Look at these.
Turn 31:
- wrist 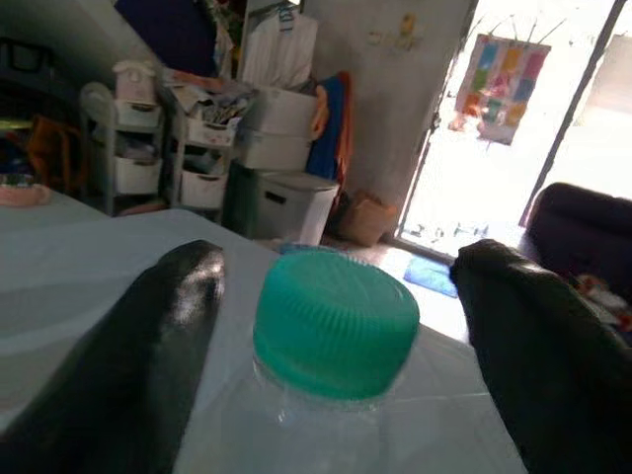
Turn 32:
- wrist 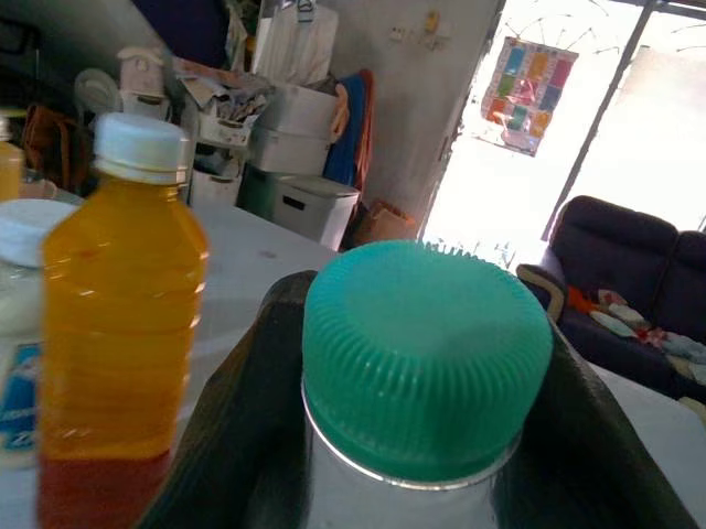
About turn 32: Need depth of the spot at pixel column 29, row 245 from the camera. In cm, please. 17.8
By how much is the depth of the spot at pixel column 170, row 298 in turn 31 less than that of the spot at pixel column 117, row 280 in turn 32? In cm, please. 8.1
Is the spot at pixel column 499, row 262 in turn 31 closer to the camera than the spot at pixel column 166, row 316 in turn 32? Yes
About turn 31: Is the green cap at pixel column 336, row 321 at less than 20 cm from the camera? Yes
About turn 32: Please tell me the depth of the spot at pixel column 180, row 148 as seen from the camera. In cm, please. 15.7
